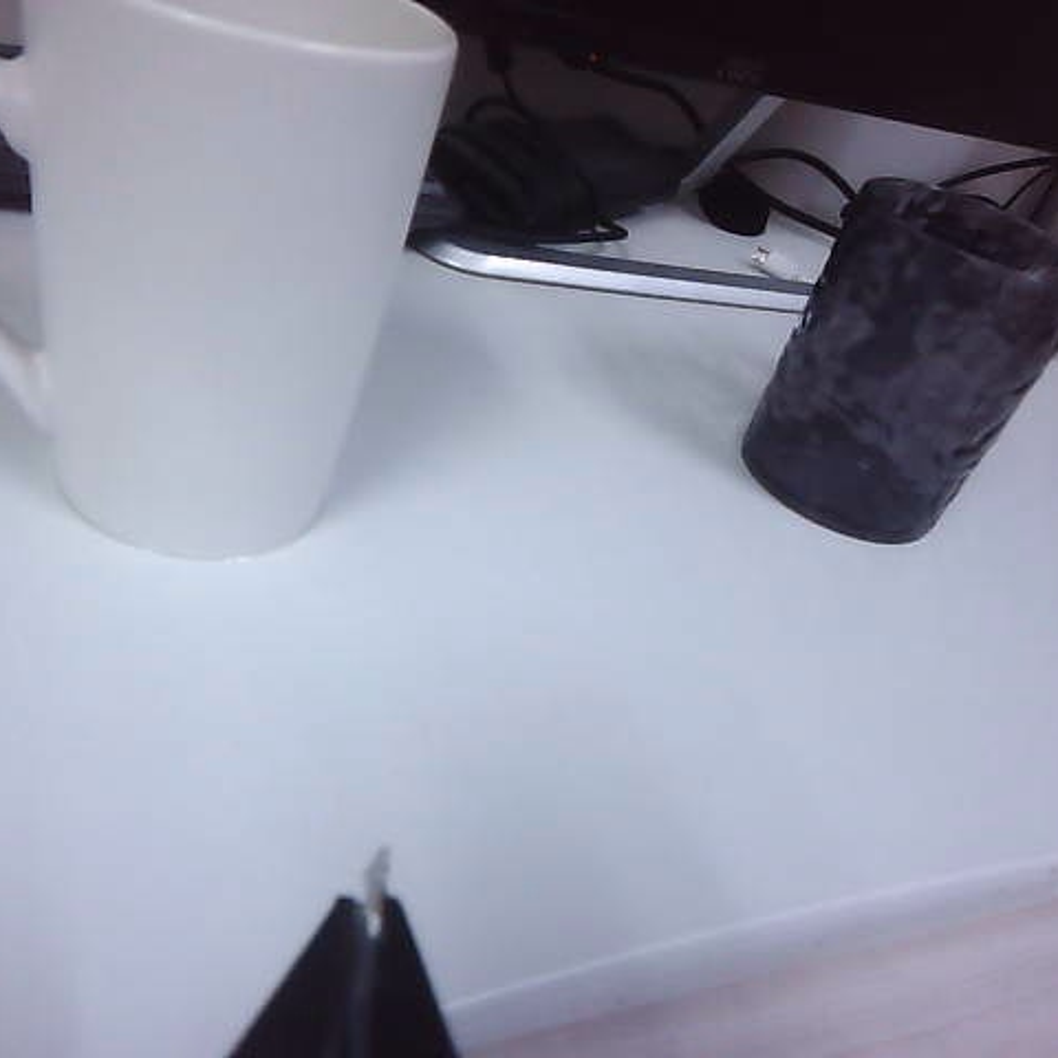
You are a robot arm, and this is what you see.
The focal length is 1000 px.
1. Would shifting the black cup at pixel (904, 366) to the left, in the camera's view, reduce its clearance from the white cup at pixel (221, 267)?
Yes
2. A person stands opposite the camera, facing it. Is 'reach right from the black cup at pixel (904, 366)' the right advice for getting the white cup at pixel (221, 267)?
Yes
